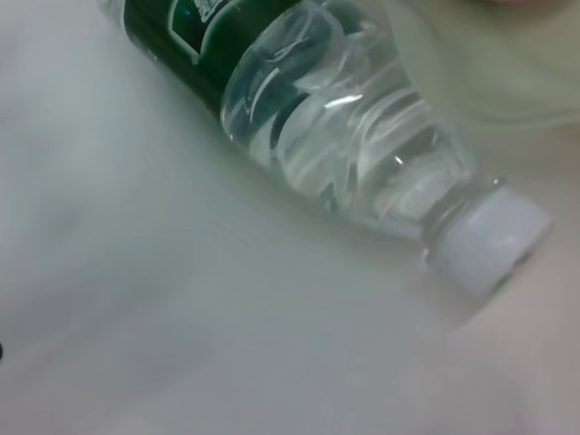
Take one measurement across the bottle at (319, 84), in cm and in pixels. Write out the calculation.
Real size ≈ 5.8 cm
Opposite edges: (251, 158), (378, 23)
Size in pixels = √((378 - 251)² + (158 - 23)²) = 185 px
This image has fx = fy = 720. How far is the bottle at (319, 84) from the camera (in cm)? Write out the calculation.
Depth = focal length × real size / size in pixels = 720 × 5.8 / 185 = 22.6 cm
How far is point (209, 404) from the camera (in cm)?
23.1
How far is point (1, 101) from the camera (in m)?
0.30
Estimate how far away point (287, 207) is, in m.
0.26
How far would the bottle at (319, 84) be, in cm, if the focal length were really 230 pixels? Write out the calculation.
Depth = focal length × real size / size in pixels = 230 × 5.8 / 185 = 7.2 cm
